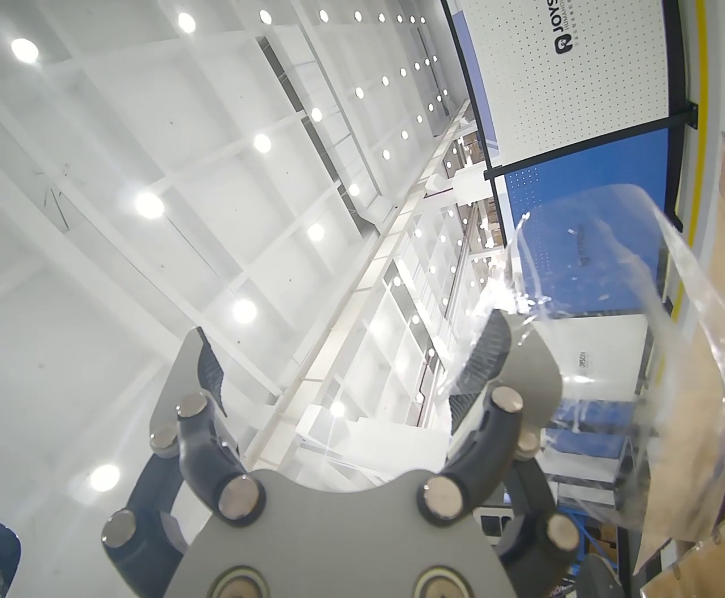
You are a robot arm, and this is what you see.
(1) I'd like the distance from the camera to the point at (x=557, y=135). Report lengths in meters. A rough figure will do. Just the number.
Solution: 1.60
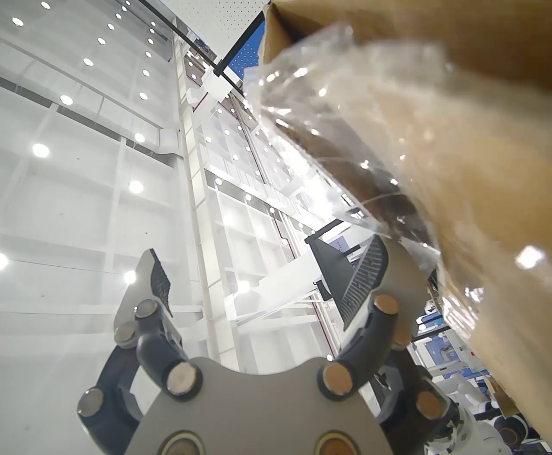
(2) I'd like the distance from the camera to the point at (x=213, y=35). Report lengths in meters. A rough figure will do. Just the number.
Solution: 1.57
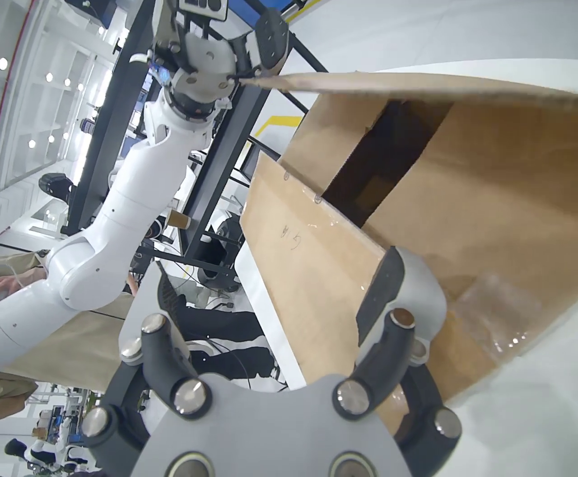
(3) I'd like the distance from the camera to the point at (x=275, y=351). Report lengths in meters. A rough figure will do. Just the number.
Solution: 0.45
